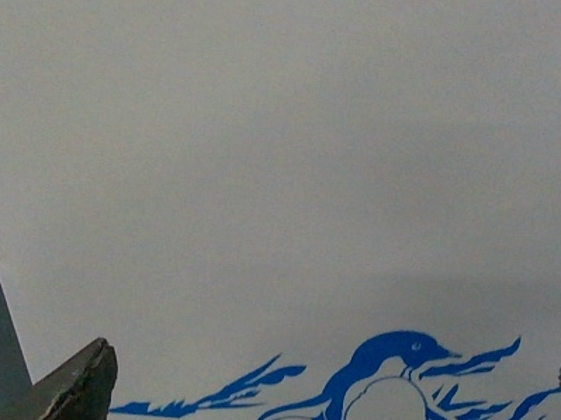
Where in the image can you see the blue penguin decal? Answer: x=371, y=413
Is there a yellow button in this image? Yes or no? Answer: No.
